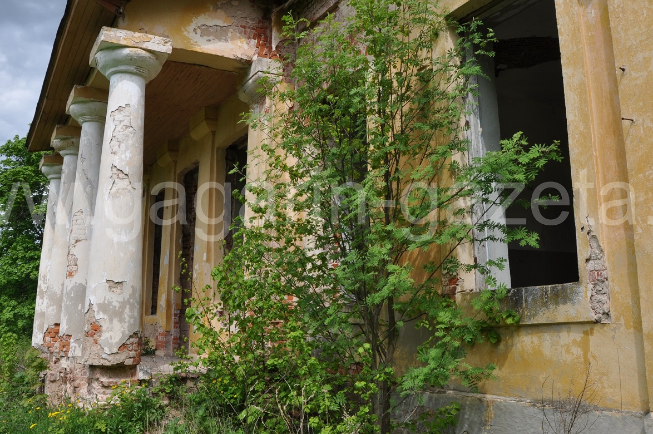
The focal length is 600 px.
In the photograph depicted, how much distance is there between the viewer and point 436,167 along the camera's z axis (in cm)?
507

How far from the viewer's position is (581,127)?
4.04 m

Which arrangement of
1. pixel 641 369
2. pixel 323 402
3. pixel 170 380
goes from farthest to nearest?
pixel 170 380
pixel 323 402
pixel 641 369

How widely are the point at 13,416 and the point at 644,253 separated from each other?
5.98 m

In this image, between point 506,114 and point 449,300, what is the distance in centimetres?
440

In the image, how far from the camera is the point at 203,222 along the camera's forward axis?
10476 mm

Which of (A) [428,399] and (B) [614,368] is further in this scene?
(A) [428,399]

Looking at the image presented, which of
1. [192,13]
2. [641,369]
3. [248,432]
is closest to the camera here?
[641,369]

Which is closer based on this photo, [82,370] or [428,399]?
[428,399]

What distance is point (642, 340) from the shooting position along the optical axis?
357 cm

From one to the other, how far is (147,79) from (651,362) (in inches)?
242

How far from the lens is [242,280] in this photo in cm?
537

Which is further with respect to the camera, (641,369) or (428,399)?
(428,399)

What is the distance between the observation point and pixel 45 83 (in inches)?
360

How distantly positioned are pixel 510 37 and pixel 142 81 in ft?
14.1

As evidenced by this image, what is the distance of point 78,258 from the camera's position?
27.4 ft

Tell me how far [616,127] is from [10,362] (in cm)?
839

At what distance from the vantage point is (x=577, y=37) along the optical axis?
4.14 metres

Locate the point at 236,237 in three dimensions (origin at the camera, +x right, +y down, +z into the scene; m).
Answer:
(-0.97, 0.22, 6.46)

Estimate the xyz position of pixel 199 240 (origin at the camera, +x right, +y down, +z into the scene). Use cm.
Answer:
(-222, 41, 1049)

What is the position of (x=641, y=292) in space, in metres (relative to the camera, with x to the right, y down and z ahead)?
(1.83, 0.44, 3.54)

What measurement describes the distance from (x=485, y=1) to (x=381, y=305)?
2.73m

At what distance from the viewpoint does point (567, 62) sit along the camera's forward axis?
13.8 feet
